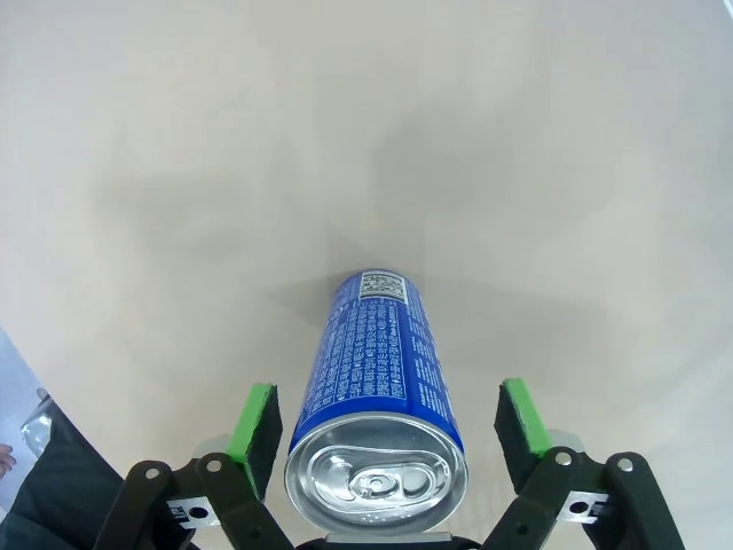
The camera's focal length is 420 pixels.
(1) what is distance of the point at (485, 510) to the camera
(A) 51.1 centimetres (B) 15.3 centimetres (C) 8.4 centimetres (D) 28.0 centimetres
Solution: (D)
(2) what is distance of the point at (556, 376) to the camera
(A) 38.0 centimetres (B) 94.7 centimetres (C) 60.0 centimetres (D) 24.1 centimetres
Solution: (D)
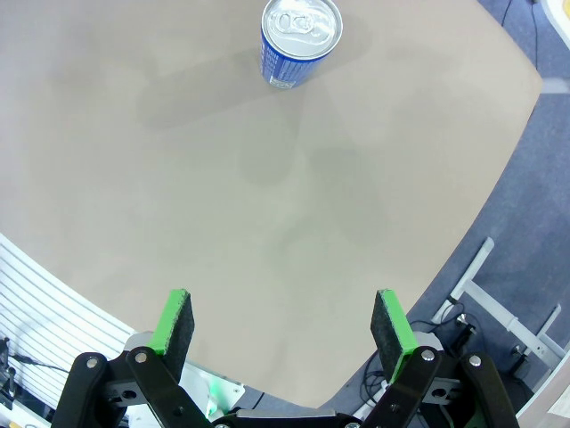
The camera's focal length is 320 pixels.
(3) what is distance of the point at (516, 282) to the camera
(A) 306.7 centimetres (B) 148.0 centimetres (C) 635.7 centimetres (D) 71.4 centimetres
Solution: (B)
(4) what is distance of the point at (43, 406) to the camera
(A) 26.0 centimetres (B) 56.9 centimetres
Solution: (B)
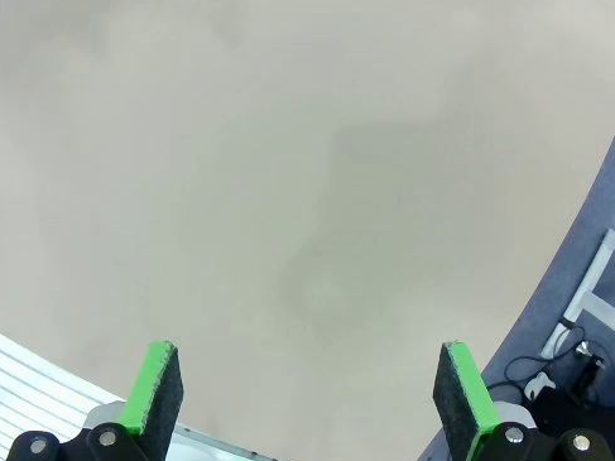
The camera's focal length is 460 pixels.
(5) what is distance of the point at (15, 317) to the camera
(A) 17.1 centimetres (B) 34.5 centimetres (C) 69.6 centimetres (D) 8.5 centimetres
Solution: (B)
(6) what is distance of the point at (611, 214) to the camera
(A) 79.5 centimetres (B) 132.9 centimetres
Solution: (B)
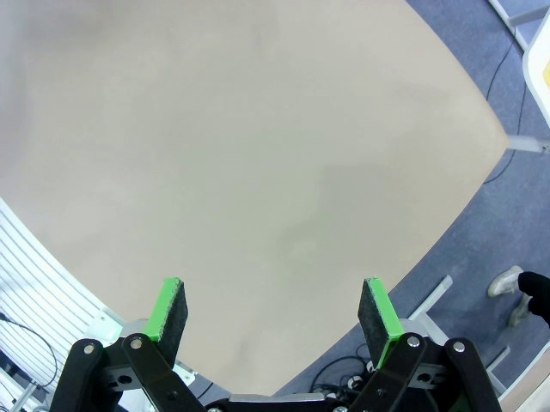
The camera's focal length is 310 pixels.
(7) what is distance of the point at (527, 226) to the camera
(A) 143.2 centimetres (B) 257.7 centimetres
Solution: (A)
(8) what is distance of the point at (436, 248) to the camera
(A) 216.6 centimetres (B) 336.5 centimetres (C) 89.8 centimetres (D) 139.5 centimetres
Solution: (D)
